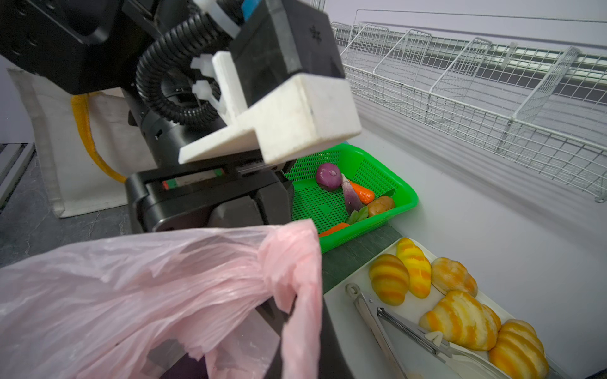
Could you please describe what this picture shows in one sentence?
A black robotic gripper and a pink plastic bag are in the foreground, with a green basket of vegetables, several bread rolls, metal tongs and a white wire rack beyond them.
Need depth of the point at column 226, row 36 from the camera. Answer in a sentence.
The z-distance from the camera to the point at column 226, row 36 is 83 millimetres.
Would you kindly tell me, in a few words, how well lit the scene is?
Fairly bright and evenly lit
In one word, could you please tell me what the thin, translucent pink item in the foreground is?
Bag
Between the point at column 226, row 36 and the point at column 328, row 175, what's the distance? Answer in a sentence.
The estimated distance from the point at column 328, row 175 to the point at column 226, row 36 is 491 millimetres.
